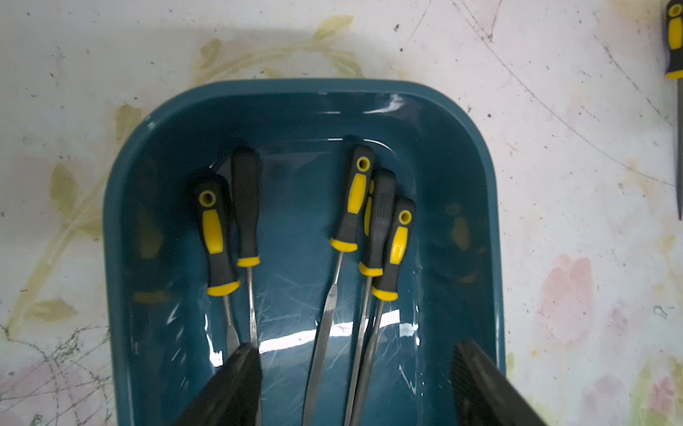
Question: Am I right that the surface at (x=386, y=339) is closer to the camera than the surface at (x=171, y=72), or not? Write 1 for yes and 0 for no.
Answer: 0

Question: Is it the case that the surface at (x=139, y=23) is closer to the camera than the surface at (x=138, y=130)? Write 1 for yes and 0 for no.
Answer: 0

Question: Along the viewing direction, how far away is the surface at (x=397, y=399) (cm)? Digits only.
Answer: 22.0

